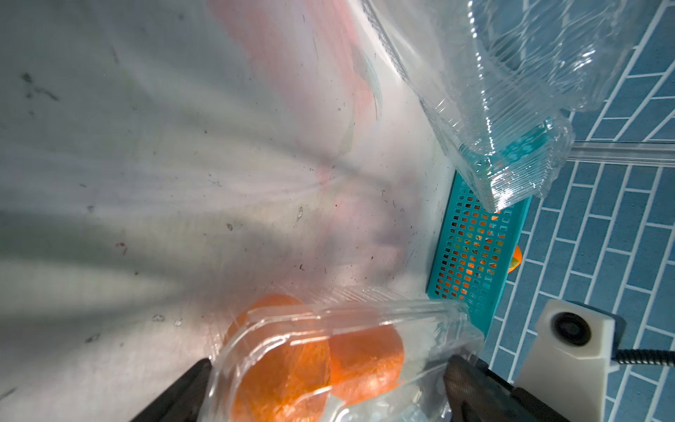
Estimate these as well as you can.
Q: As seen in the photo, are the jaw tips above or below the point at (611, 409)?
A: above
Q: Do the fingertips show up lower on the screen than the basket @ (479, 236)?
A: yes
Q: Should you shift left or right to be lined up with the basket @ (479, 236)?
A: right
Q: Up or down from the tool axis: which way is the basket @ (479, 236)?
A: down
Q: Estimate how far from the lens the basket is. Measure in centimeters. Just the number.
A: 36.9
